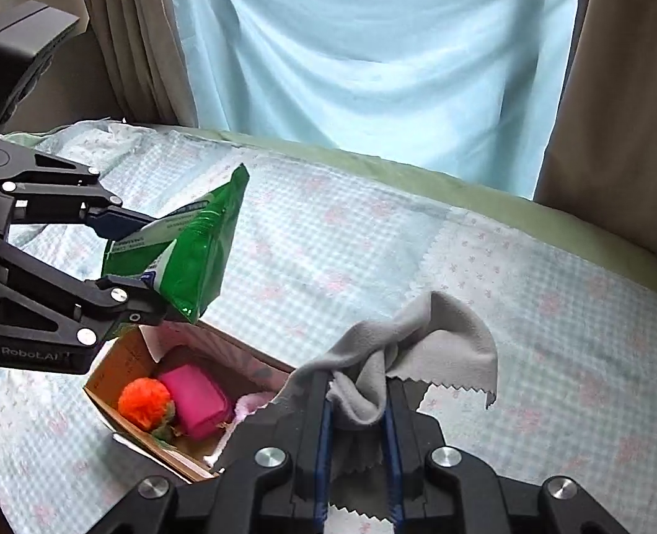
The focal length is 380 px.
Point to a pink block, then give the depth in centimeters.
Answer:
(195, 400), 44.9 centimeters

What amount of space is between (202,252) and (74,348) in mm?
71

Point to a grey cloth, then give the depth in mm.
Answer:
(415, 354), 134 mm

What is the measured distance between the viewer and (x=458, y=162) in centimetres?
100.0

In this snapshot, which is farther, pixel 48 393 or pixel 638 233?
pixel 638 233

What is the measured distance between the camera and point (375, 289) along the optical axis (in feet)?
1.958

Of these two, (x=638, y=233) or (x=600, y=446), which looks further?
(x=638, y=233)

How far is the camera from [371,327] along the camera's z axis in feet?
0.448

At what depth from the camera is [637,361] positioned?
43.2 centimetres

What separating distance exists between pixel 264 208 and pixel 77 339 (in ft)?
2.228

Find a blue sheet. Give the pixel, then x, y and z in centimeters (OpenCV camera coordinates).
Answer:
(372, 50), at (10.7, -57.9, 89.9)

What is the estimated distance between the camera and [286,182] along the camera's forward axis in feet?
2.704

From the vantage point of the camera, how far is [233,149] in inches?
37.64

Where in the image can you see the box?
(180, 459)

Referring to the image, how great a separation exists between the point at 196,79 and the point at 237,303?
1.024 meters

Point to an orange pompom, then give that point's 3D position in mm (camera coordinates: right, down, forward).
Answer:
[145, 402], at (-236, 168, 426)

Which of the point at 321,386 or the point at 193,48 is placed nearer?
the point at 321,386

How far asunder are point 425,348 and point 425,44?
0.924 m

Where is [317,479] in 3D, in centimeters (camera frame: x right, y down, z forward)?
(-0.3, 4.3, 7.0)

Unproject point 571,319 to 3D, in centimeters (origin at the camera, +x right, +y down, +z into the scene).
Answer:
(37.7, 7.8, 50.5)

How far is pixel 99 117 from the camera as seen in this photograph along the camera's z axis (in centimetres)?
121.6

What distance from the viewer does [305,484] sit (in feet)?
0.227
